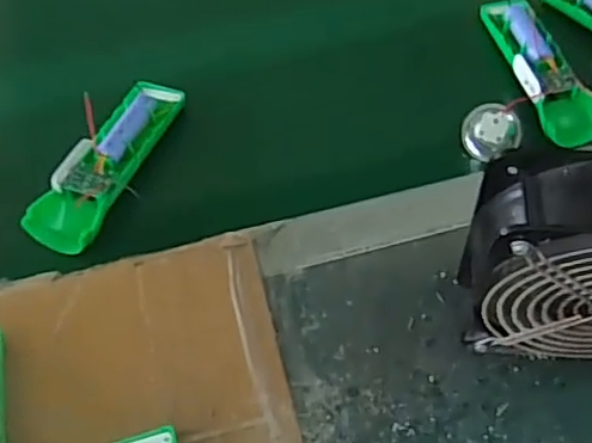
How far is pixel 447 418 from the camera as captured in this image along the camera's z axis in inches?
16.67

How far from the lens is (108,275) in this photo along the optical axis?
486 mm

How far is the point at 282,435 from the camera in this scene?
0.420 metres

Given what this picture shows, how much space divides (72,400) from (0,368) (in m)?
0.047

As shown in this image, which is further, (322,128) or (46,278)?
(322,128)

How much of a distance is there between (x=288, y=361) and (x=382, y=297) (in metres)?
0.076

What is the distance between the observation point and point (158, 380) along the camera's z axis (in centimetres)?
44.6

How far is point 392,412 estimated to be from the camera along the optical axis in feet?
1.408

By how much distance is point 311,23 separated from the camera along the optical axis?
79.0 cm

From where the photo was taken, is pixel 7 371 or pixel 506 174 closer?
pixel 506 174

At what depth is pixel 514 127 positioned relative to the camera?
1.664 feet

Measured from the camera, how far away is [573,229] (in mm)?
330

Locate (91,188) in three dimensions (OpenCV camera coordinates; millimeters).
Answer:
(-146, -24, 516)

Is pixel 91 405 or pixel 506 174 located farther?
pixel 91 405

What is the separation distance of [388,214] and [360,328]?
0.091 meters

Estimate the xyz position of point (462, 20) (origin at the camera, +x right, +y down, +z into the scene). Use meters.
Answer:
(0.175, -0.209, 0.733)

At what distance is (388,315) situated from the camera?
0.464 m

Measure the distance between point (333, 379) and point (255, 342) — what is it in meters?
0.055

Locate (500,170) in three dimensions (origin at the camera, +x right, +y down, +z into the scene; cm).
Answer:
(10.8, -2.7, 36.3)

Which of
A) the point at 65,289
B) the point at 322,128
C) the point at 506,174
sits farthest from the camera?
the point at 322,128

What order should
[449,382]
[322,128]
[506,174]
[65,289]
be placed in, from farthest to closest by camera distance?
[322,128]
[65,289]
[449,382]
[506,174]

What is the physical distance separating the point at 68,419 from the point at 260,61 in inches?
19.18
